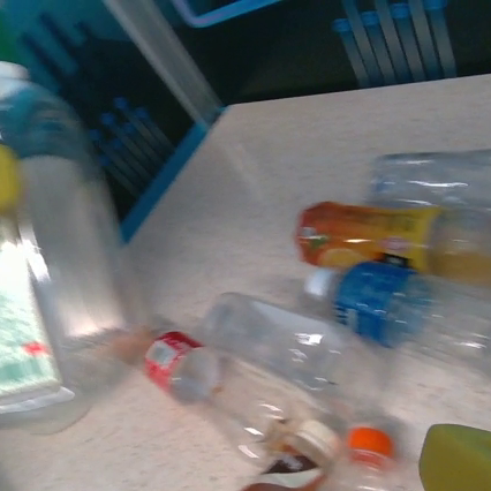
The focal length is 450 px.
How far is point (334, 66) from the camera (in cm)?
60.9
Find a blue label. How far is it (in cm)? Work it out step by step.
Pixel: (369, 287)
Edge pixels: (338, 287), (421, 315)
Size in the image = sqrt((421 - 338)**2 + (315 - 287)**2) = 88 px
True size ~ 6.4 cm
Distance from the camera = focal length * true size / size in the image = 450 * 6.4 / 88 = 32.7 cm
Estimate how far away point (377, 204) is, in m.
0.43
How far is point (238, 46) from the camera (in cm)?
68.8
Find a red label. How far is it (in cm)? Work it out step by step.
Pixel: (167, 350)
Edge pixels: (151, 378), (185, 335)
Size in the image = sqrt((185 - 151)**2 + (378 - 335)**2) = 55 px
True size ~ 5.4 cm
Distance from the camera = focal length * true size / size in the image = 450 * 5.4 / 55 = 44.2 cm
